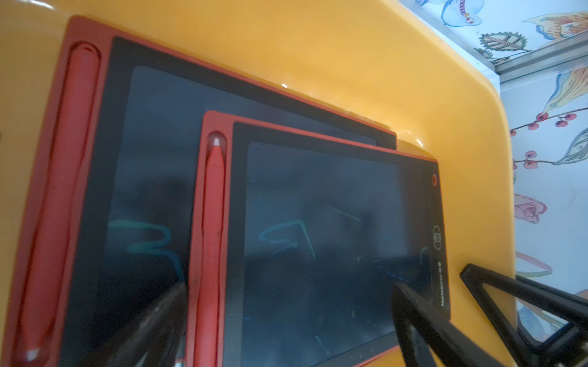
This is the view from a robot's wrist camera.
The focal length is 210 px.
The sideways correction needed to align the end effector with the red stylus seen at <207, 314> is 1.6 inches to the left.
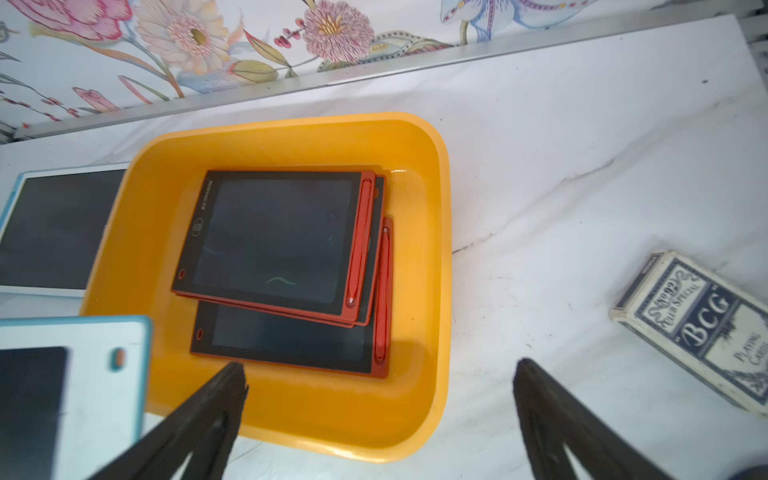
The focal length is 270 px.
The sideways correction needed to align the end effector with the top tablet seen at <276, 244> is 4.2 inches to the left.
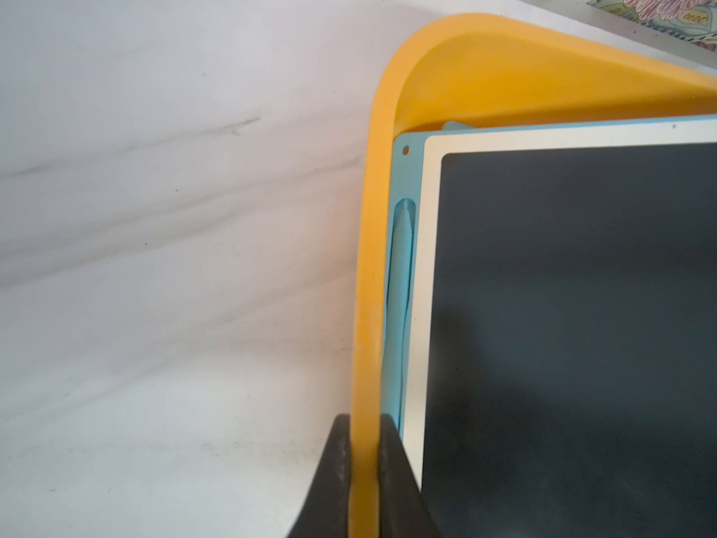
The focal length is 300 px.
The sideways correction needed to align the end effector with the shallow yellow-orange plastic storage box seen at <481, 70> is 1.8 inches to the right.
